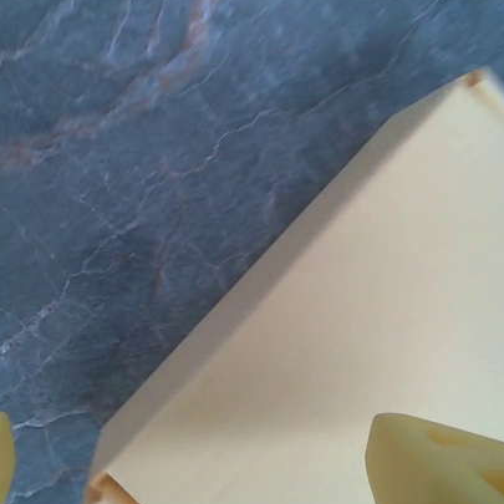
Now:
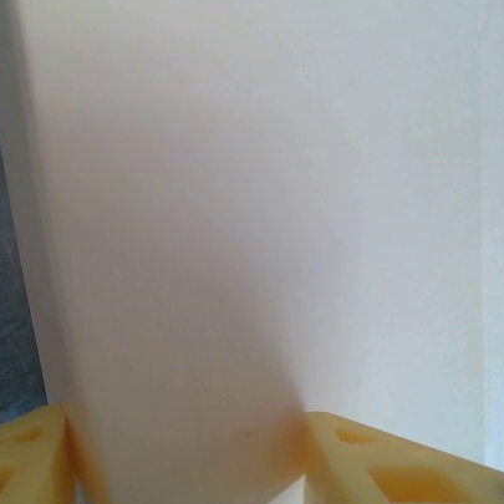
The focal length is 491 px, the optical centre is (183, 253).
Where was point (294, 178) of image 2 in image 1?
[327, 285]
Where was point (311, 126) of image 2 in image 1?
[338, 248]
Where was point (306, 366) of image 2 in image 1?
[353, 416]
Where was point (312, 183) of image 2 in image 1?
[344, 286]
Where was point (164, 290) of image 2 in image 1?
[238, 365]
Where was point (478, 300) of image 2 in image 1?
out of view
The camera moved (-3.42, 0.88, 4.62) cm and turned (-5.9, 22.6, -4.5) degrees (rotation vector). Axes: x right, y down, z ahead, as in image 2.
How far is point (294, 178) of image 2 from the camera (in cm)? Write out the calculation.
Match in image 1: (327, 285)
Lens distortion: small
Corrected for the turn = (327, 285) rotated by (5.9, -22.6, 4.5) degrees = (128, 237)
Shift in x = 128 - 294 = -166 px
Pixels from centre = 128 - 183 = -55 px
Depth = (focal length · move right - pixels from centre · move ahead) / shift = (491 · (-3.42) - (-55) · 4.62) / (-166) = (-1679.22 - (-254.1)) / (-166) = -1425.12 / (-166) = 8.6 cm
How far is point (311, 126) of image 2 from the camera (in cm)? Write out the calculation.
Match in image 1: (338, 248)
Lens distortion: small
Corrected for the turn = (338, 248) rotated by (5.9, -22.6, 4.5) degrees = (142, 202)
Shift in x = 142 - 311 = -169 px
Pixels from centre = 142 - 183 = -41 px
Depth = (focal length · move right - pixels from centre · move ahead) / shift = (491 · (-3.42) - (-41) · 4.62) / (-169) = (-1679.22 - (-189.42)) / (-169) = -1489.8 / (-169) = 8.8 cm
